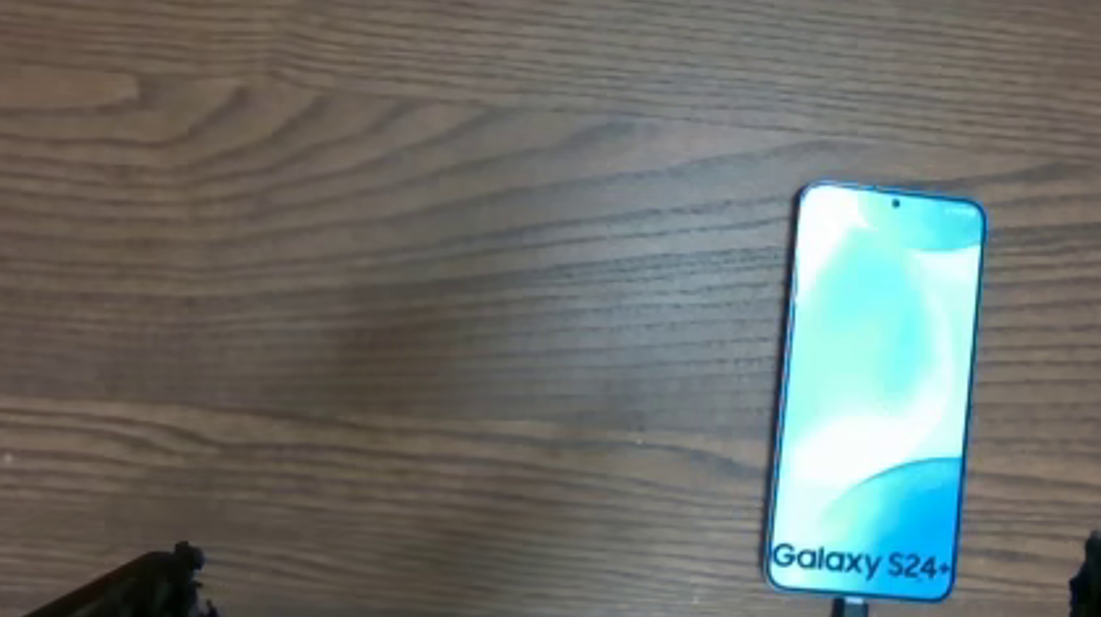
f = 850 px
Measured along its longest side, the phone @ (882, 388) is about 15.6 centimetres.
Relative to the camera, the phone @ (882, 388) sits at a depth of 32.8 centimetres.
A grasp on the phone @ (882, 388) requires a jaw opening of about 7.4 centimetres.
